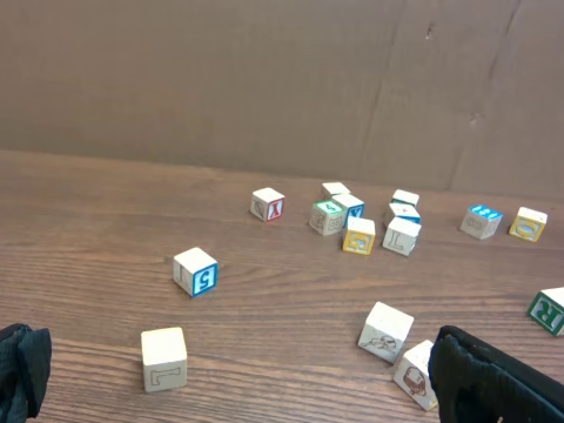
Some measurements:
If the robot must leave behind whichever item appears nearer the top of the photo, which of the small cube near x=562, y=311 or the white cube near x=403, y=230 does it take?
the small cube
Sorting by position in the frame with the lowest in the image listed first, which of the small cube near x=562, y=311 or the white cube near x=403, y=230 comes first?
the small cube
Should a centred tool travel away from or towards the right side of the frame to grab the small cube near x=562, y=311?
towards
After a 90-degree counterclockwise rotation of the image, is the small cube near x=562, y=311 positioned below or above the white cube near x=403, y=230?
above
